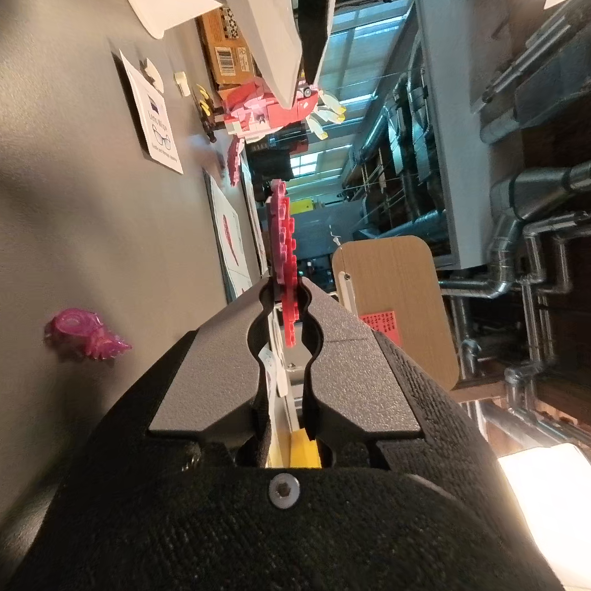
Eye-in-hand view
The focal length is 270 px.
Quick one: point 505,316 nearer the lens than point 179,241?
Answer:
nope
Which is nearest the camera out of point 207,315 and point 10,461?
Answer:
point 10,461
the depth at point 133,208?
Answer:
12.9 centimeters
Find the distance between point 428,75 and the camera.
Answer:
280.2 centimeters
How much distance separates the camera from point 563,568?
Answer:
59.8 centimeters
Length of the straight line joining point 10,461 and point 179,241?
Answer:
13.9 centimeters
